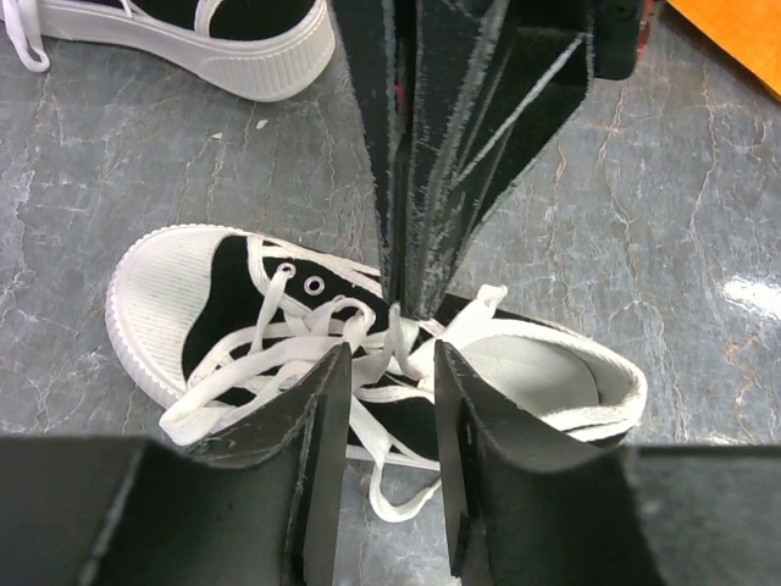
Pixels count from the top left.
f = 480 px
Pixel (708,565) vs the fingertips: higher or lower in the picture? lower
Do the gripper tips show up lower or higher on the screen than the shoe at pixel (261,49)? lower
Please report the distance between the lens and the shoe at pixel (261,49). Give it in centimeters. 25.7 centimeters
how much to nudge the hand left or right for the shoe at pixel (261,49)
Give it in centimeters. left: 7.1 centimeters
